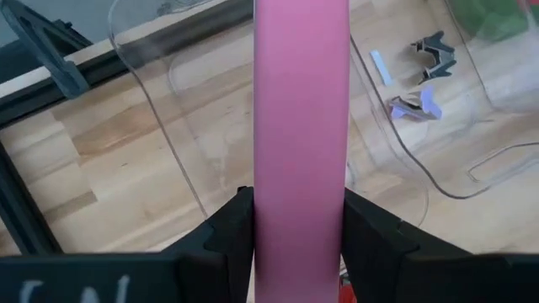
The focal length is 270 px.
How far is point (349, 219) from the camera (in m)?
0.09
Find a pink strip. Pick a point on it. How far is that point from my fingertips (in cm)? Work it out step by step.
Where the fingertips would meet: at (297, 201), depth ≈ 11.0 cm
Pink strip: at (301, 37), depth ≈ 8.3 cm
Forward = object depth - fingertip depth = 8.3 - 11.0 = -2.7 cm
Right of the fingertips ≈ -0.1 cm
Down from the fingertips ≈ -5.5 cm
Distance = √(forward² + right² + down²) = √((-2.7)² + (-0.1)² + (-5.5)²) = 6.1 cm
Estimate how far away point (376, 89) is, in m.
0.32
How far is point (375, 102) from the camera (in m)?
0.32
